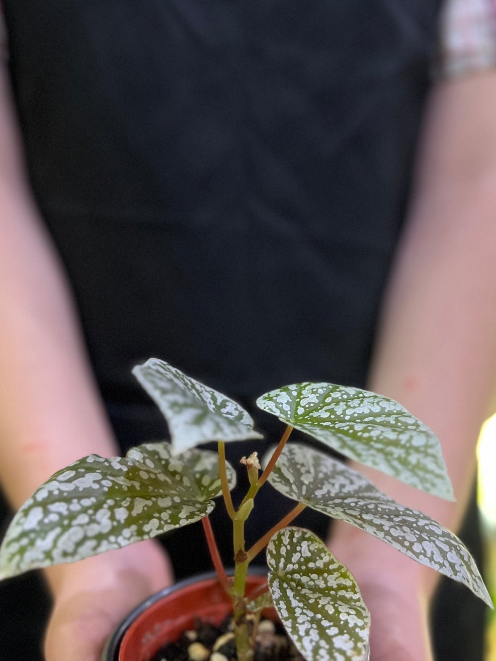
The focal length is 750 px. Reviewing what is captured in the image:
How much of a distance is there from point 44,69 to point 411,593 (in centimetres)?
52

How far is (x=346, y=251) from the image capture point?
2.25 ft

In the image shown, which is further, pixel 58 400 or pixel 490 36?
pixel 490 36

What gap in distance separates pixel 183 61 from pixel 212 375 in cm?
28

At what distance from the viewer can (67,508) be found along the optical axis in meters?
0.31

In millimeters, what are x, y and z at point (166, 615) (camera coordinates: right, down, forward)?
(-47, 164, 427)

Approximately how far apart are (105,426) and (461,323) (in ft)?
1.00

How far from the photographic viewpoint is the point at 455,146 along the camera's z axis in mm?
685

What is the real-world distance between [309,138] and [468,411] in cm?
28

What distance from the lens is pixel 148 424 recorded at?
26.5 inches

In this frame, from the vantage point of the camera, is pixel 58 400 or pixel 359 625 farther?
pixel 58 400

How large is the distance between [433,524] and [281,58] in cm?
46

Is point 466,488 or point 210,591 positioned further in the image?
point 466,488

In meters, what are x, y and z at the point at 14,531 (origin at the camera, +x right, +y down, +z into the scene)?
(-0.09, 0.08, 0.30)

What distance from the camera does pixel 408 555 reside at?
0.31 meters

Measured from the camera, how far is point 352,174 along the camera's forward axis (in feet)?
2.22

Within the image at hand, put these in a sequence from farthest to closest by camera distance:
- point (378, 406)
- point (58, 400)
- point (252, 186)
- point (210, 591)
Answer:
1. point (252, 186)
2. point (58, 400)
3. point (210, 591)
4. point (378, 406)

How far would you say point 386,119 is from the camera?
67 cm

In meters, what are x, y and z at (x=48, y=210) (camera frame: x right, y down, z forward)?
(-0.18, -0.11, 0.70)

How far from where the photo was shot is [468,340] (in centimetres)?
58

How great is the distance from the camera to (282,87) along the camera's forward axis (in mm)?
665

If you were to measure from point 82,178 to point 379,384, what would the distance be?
32 centimetres

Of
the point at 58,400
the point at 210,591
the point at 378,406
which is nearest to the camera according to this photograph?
the point at 378,406
